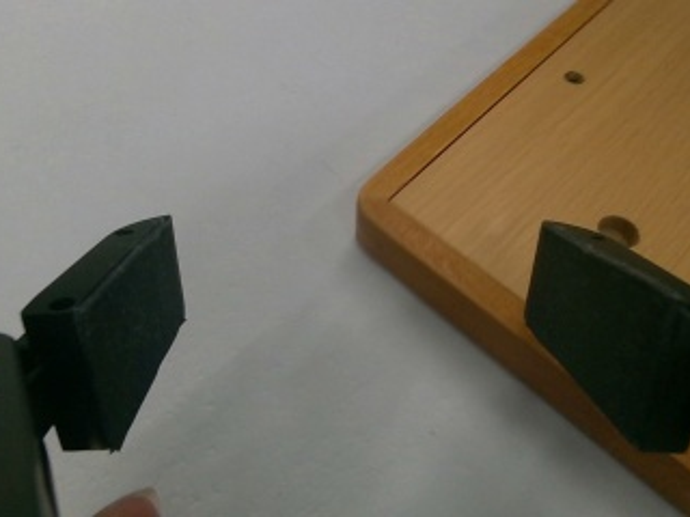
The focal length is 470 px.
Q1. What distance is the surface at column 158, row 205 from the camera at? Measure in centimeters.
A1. Maybe 15.6 cm.

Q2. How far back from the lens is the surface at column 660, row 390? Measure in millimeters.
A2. Somewhere near 74 mm.

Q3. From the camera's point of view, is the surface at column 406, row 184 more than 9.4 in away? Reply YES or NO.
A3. NO

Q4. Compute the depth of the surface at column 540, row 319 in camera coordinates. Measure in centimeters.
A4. Looks like 10.2 cm.

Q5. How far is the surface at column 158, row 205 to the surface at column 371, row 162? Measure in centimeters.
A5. It's about 7.5 cm.

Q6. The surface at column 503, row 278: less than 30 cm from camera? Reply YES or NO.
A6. YES

